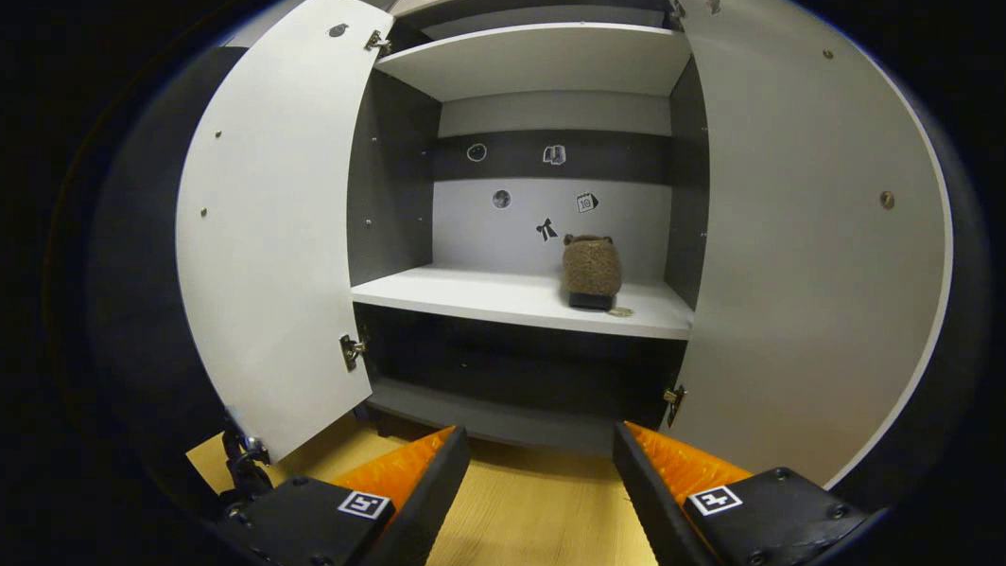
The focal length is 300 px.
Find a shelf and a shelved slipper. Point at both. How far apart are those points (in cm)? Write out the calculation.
Shelf: at (477, 295), depth ≈ 39.9 cm
Shelved slipper: at (592, 268), depth ≈ 33.2 cm
Offset across the image ≈ 14.5 cm
Depth offset = 39.9 - 33.2 = 6.7 cm
Straight-line distance = sqrt(offset across the image^2 + depth offset^2) = sqrt(14.5^2 + 6.7^2) = 16.0 cm
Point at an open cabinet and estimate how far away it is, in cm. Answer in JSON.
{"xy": [536, 364], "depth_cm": 57.3}
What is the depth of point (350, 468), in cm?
36.5
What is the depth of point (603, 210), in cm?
54.1
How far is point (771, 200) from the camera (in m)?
0.156
